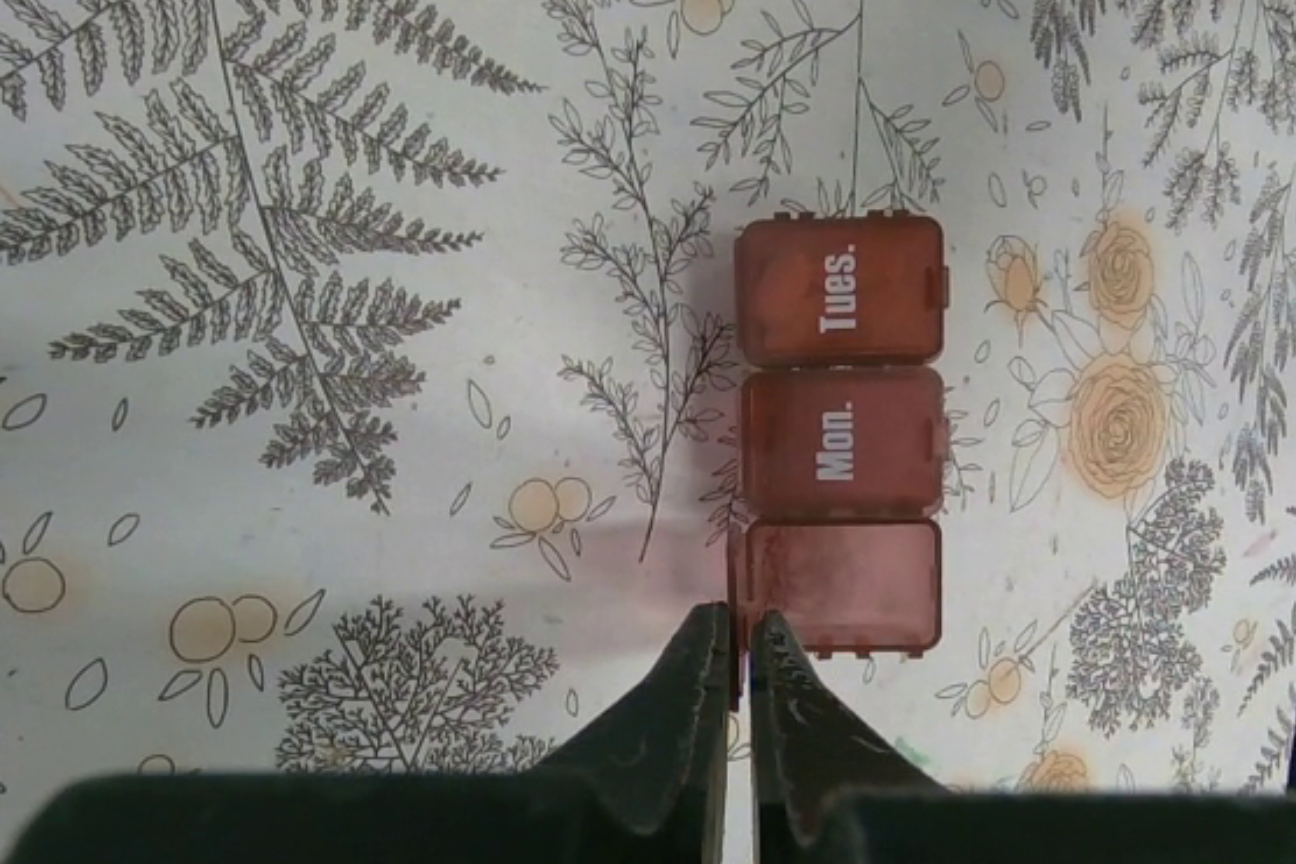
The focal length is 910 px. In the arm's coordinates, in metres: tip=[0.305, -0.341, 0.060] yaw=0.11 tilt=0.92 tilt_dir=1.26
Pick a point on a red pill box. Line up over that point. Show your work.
Red pill box: pixel (830, 289)
Going straight down, the gripper lands at: (638, 595)
Gap right in the image: about 0.026 m
Gap up in the image: about 0.061 m
Image right, in the arm's axes = (cos(yaw), sin(yaw)) = (cos(0.11), sin(0.11)) = (0.994, 0.110)
Image up, in the arm's axes = (-sin(yaw), cos(yaw)) = (-0.110, 0.994)
Move = gap right * image right + gap up * image up = 0.026 * (0.994, 0.110) + 0.061 * (-0.110, 0.994) = (0.019, 0.063) m
Target = tip + move = (0.305, -0.341) + (0.019, 0.063) = (0.324, -0.278) m
Length of the move = sqrt(0.019^2 + 0.063^2) = 0.066 m
Lined up before moving (within 0.02 m)? 0.066 >= 0.02, so no
